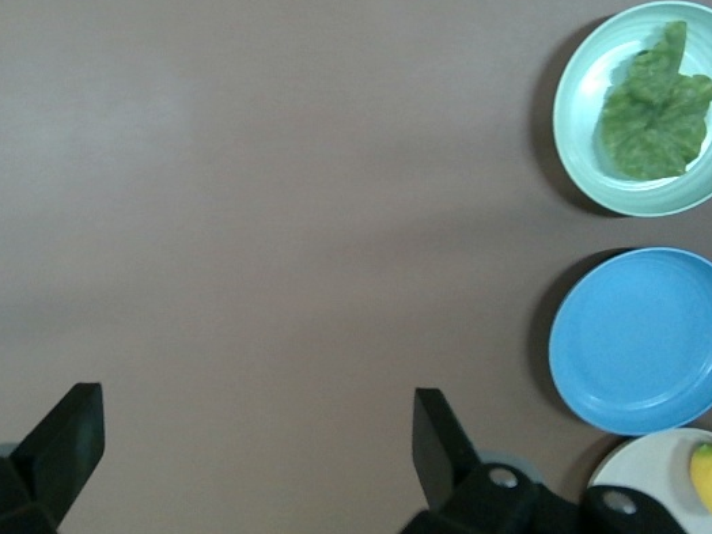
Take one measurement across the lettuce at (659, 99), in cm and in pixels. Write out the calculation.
Real size ≈ 14.6 cm
Endpoints: (637, 179), (682, 22)
Size in pixels = √((682 - 637)² + (179 - 22)²) = 163 px
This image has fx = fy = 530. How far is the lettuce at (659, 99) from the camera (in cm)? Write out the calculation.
Distance from the camera = focal length · real size / size in pixels = 530 · 14.6 / 163 = 47.5 cm
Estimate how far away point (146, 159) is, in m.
0.513
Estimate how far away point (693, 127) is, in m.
0.501
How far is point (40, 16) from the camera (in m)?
0.494
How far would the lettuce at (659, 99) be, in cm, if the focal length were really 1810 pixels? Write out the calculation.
Distance from the camera = focal length · real size / size in pixels = 1810 · 14.6 / 163 = 162.1 cm
